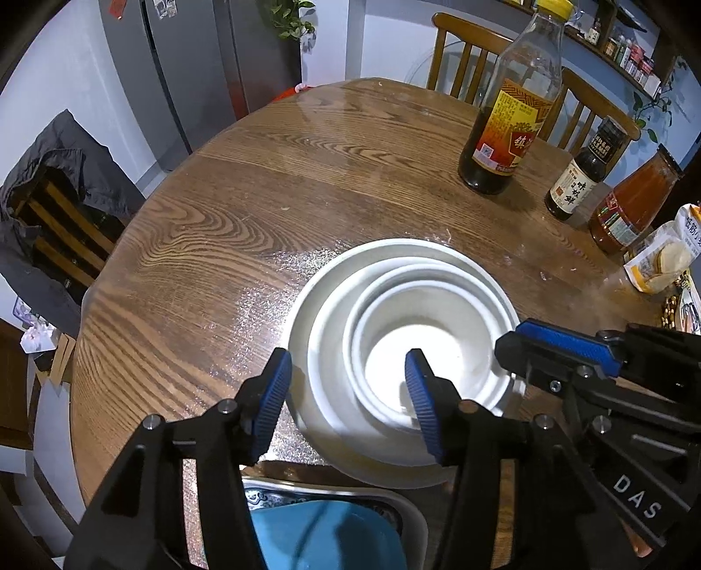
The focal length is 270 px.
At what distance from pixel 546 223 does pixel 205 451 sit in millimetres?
366

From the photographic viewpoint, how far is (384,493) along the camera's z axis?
125 mm

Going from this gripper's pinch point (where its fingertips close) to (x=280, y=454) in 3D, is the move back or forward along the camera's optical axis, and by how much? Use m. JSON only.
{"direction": "forward", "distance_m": 0.024}

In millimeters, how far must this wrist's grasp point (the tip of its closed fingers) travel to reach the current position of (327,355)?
12

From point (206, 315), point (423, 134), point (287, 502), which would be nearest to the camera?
point (287, 502)

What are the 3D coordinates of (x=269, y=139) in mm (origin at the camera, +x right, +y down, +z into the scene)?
(-105, -186, 293)

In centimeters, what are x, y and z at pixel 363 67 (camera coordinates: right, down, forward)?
(5.9, -108.7, 100.7)

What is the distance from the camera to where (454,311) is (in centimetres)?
14.7

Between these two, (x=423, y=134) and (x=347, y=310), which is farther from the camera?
(x=423, y=134)

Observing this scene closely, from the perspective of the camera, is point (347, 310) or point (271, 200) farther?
point (271, 200)

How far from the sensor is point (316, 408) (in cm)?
12.0

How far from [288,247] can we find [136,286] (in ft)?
0.526

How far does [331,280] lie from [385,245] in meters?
0.039

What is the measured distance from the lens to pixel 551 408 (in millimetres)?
171

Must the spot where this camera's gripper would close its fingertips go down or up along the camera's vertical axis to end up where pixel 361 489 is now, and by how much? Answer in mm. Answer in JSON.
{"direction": "down", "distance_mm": 87}

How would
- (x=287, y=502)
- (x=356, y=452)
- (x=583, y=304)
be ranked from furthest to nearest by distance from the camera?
(x=583, y=304) → (x=287, y=502) → (x=356, y=452)

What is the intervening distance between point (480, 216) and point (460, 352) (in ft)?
0.555

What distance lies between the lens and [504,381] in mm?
113

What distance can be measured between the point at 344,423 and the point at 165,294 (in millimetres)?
193

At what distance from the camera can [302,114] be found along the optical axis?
321 millimetres

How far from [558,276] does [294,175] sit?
307 mm

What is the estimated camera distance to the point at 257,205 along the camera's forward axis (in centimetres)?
24.4

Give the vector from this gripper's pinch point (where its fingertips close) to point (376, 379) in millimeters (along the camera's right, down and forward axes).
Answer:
(14, 20, 19)

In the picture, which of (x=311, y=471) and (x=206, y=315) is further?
(x=206, y=315)

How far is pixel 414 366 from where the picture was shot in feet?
0.344

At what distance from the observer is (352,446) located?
0.111 meters

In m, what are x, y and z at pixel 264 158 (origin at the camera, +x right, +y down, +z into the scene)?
(-0.101, -0.148, 0.275)
